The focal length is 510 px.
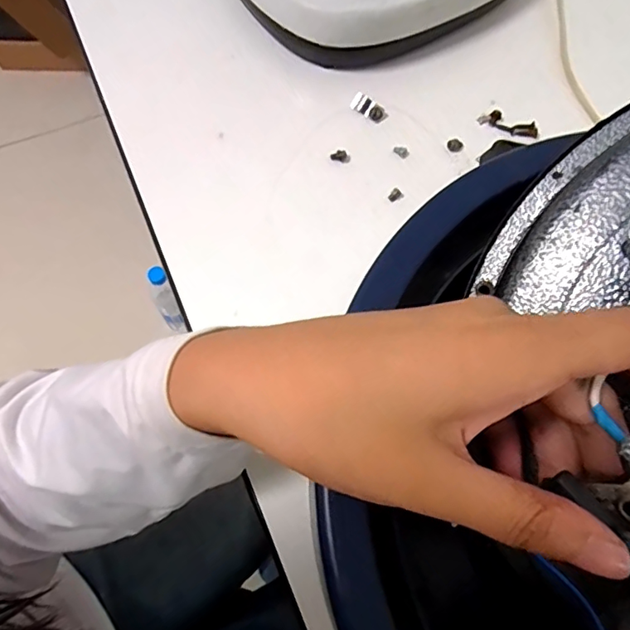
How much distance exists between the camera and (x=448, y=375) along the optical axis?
13.1 centimetres

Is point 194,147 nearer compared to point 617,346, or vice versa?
point 617,346

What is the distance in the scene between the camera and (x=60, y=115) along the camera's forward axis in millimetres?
1162

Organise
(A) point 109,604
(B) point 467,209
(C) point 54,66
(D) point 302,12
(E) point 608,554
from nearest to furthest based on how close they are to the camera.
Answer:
(E) point 608,554, (B) point 467,209, (D) point 302,12, (A) point 109,604, (C) point 54,66

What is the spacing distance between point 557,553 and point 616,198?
0.423 feet

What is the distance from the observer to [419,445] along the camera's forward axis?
0.443ft

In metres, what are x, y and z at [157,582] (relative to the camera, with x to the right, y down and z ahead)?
(-0.130, 0.219, 0.419)

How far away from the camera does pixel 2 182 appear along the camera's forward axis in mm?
1275

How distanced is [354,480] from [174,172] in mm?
539

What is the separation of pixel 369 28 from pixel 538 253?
0.206 meters

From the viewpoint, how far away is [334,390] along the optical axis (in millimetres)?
138

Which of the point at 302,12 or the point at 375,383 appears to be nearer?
the point at 375,383

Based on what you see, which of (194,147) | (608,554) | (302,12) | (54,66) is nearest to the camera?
(608,554)

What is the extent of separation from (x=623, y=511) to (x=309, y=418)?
0.304ft

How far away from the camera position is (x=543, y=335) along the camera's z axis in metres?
0.133

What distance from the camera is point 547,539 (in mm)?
134

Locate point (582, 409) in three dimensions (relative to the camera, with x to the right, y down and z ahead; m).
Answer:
(0.082, 0.029, 0.157)

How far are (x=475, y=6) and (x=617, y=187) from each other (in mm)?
228

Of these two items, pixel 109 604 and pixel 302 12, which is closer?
pixel 302 12

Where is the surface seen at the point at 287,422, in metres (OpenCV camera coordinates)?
(-0.008, 0.030, 0.143)

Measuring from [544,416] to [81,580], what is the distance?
36.9 centimetres

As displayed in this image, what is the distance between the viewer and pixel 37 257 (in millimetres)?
1590

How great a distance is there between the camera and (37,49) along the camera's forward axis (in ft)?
3.891
